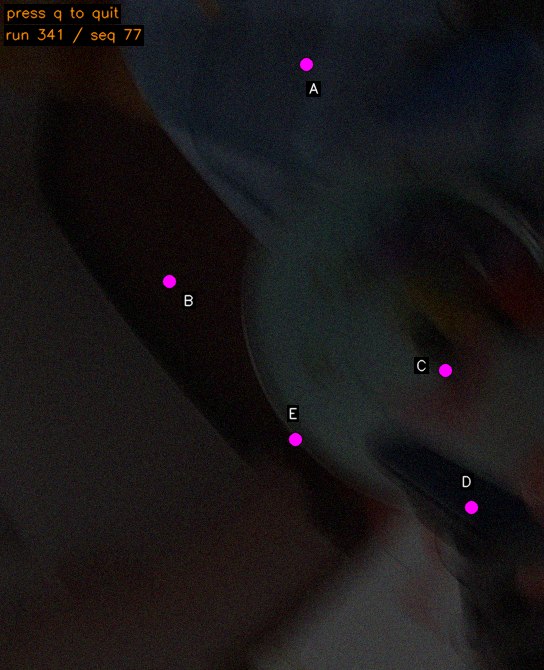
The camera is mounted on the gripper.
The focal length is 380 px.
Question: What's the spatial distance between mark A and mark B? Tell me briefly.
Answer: Somewhere around 136.9 cm.

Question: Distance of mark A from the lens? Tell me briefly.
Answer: The camera is 18.6 cm from mark A.

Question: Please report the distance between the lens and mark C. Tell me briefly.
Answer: Maybe 34.5 cm.

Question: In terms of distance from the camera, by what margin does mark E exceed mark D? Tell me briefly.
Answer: Mark E is 112.8 cm farther back.

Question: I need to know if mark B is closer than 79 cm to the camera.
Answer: No

